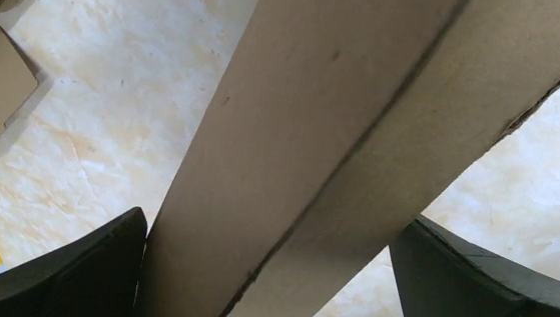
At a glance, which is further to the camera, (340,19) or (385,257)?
(385,257)

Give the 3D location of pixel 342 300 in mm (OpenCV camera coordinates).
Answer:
(60, 138, 421)

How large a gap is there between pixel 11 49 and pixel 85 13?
0.077 m

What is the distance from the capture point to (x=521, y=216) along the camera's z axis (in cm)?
32.3

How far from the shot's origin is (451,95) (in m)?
0.067

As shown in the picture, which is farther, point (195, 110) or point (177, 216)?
point (195, 110)

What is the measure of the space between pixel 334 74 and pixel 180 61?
0.255m

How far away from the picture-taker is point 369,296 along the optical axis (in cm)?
40.8

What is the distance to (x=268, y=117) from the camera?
98 millimetres

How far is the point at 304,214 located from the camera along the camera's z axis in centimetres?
7.9

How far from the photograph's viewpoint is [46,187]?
16.92 inches

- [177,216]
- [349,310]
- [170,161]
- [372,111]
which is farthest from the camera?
[349,310]

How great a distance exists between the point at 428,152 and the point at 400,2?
2.6cm

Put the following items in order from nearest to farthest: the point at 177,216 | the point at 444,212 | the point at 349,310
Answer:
the point at 177,216
the point at 444,212
the point at 349,310

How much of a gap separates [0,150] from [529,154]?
0.460 metres

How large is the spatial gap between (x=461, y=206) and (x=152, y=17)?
266mm

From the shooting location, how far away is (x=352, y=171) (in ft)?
0.244

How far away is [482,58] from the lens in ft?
0.207

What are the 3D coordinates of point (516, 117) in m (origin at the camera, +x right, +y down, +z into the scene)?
(0.040, -0.007, 0.074)

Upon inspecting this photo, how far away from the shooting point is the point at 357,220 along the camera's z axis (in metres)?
0.085

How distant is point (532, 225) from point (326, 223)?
0.997 feet

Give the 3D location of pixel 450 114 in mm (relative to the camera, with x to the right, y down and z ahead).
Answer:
(27, -7, 70)
